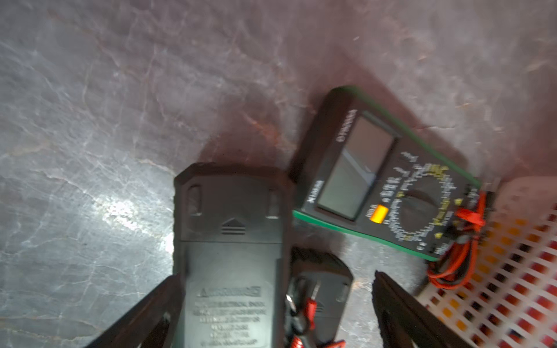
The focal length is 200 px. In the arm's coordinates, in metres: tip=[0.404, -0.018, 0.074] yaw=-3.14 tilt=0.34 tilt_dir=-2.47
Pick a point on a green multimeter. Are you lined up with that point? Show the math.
Green multimeter: pixel (376, 181)
Going straight down, the gripper lands at: (270, 265)
Gap right in the image ~ 0.082 m
Gap up in the image ~ 0.032 m
Image right, in the arm's axes = (cos(yaw), sin(yaw)) = (cos(-3.14), sin(-3.14)) = (-1.000, -0.002)
Image up, in the arm's axes = (-sin(yaw), cos(yaw)) = (0.002, -1.000)
Move = gap right * image right + gap up * image up = 0.082 * (-1.000, -0.002) + 0.032 * (0.002, -1.000) = (-0.082, -0.032) m
Goal = tip + move = (0.404, -0.018) + (-0.082, -0.032) = (0.322, -0.050) m
Length of the move = sqrt((-0.082)**2 + (-0.032)**2) = 0.088 m
Lined up (within 0.02 m)? 0.088 >= 0.02, so no
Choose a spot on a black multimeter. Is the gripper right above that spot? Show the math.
Black multimeter: pixel (231, 241)
Going straight down, the gripper lands at: (270, 265)
Gap right in the image ~ -0.020 m
Gap up in the image ~ 0.014 m
Image right, in the arm's axes = (cos(yaw), sin(yaw)) = (cos(-3.14), sin(-3.14)) = (-1.000, -0.002)
Image up, in the arm's axes = (-sin(yaw), cos(yaw)) = (0.002, -1.000)
Move = gap right * image right + gap up * image up = -0.020 * (-1.000, -0.002) + 0.014 * (0.002, -1.000) = (0.020, -0.014) m
Goal = tip + move = (0.404, -0.018) + (0.020, -0.014) = (0.424, -0.032) m
Length of the move = sqrt(0.020**2 + (-0.014)**2) = 0.024 m
Lined up (within 0.02 m)? 0.024 >= 0.02, so no
